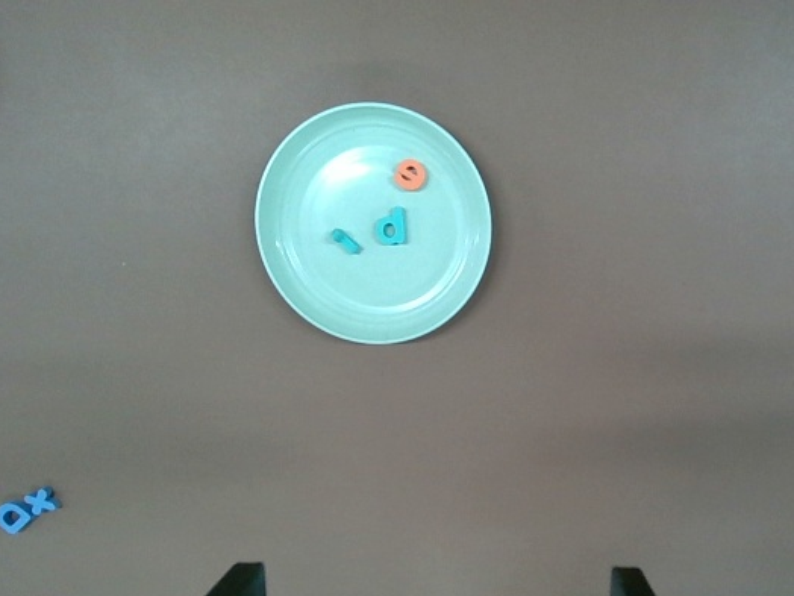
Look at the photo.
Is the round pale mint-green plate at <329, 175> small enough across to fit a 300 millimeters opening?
Yes
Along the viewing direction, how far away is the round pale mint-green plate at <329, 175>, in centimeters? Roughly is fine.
About 50 centimeters
